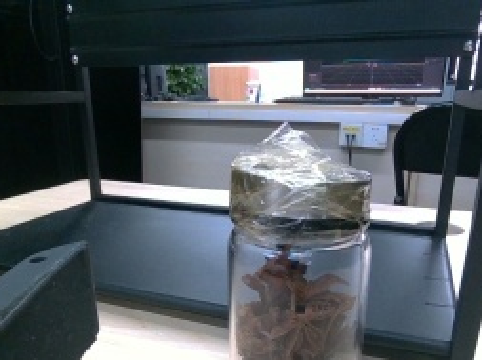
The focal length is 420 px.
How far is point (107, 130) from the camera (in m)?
1.45
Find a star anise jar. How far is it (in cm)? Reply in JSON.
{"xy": [300, 252], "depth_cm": 17.4}
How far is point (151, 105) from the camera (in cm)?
208.5
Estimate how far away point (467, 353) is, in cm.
23.4
